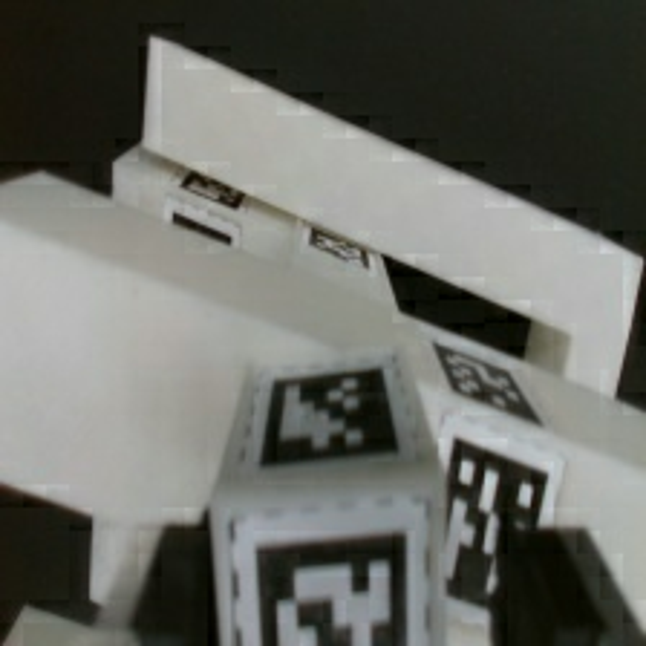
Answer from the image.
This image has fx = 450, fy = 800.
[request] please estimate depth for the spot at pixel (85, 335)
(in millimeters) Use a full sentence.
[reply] From the viewpoint of this photo, the spot at pixel (85, 335) is 86 millimeters away.
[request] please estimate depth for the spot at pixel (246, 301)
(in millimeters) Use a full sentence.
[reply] From the viewpoint of this photo, the spot at pixel (246, 301) is 91 millimeters away.
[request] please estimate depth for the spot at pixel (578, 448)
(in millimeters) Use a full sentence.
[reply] From the viewpoint of this photo, the spot at pixel (578, 448) is 93 millimeters away.
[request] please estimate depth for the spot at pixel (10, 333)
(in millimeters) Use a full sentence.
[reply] From the viewpoint of this photo, the spot at pixel (10, 333) is 86 millimeters away.
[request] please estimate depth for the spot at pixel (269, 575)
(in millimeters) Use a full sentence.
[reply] From the viewpoint of this photo, the spot at pixel (269, 575) is 61 millimeters away.
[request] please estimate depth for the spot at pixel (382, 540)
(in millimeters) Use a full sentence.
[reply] From the viewpoint of this photo, the spot at pixel (382, 540) is 60 millimeters away.
